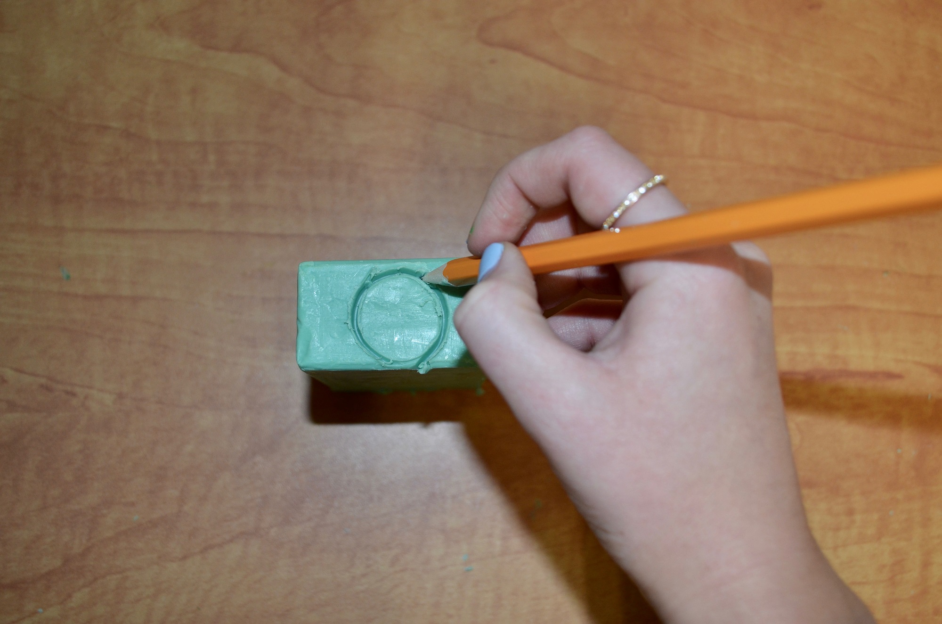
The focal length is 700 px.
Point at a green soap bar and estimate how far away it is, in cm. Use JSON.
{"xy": [379, 326], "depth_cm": 17.8}
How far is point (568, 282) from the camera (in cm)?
19.1
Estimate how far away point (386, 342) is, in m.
0.178
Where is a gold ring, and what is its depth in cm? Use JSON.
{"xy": [631, 201], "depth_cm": 15.5}
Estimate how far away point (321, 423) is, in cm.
21.3
